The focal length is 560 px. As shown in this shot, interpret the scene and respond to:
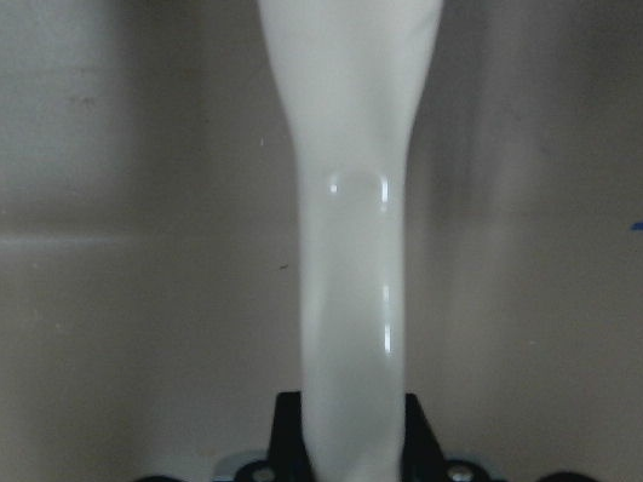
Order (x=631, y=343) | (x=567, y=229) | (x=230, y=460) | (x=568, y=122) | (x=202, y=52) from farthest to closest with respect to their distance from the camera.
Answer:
(x=230, y=460), (x=631, y=343), (x=567, y=229), (x=568, y=122), (x=202, y=52)

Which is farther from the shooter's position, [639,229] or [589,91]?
[639,229]

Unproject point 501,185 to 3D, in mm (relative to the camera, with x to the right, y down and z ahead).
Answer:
(79, -24, 247)

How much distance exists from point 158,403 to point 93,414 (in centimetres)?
3.7

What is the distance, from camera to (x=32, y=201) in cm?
24.2

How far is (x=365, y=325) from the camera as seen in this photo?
0.126m

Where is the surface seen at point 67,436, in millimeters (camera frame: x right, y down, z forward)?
(-142, 109, 314)

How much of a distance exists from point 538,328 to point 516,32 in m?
0.149

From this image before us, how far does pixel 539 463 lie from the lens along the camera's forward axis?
1.110ft

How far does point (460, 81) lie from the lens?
0.223m

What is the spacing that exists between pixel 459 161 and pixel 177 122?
12.0cm

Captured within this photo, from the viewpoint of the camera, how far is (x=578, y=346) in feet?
0.967

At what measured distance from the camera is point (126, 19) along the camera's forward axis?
0.678 feet

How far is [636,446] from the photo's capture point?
0.334 meters

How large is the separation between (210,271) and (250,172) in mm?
55

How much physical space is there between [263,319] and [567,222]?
0.493 ft

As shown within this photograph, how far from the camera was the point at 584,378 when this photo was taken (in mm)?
306

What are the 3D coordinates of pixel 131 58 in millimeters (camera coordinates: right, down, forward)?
(-74, -71, 214)

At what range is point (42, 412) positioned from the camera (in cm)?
30.5

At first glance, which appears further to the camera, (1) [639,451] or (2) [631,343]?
(1) [639,451]

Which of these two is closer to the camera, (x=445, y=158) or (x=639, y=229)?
(x=445, y=158)

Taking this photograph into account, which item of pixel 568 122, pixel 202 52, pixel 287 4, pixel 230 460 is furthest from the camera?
pixel 230 460

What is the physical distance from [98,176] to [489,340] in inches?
8.07
